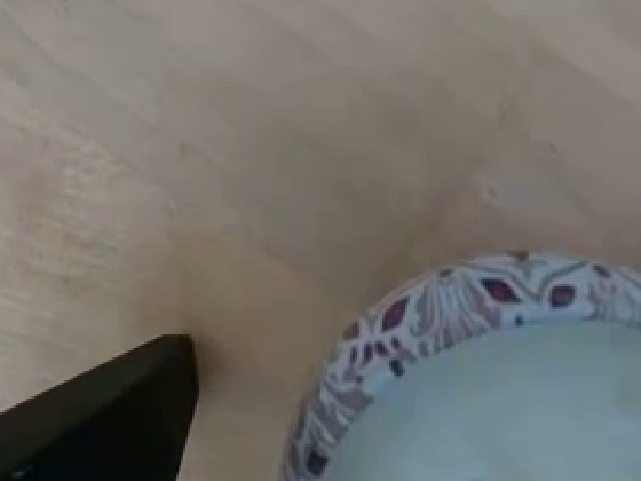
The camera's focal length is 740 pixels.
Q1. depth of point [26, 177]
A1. 10.6 cm

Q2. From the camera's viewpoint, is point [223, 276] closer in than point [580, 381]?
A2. no

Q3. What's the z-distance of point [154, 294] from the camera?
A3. 10.8 cm

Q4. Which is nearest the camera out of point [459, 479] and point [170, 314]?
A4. point [459, 479]

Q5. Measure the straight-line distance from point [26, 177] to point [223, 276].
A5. 3.0 cm

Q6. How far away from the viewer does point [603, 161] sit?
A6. 10.3 cm

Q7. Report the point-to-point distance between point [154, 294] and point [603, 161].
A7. 6.7 cm

